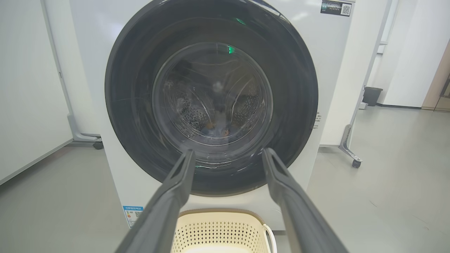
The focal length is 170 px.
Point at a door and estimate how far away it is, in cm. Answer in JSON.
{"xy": [211, 105], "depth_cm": 43.0}
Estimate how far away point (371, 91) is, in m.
2.357
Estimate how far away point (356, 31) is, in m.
0.838
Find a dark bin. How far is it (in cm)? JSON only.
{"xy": [371, 95], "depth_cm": 236.8}
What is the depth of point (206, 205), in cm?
50.6
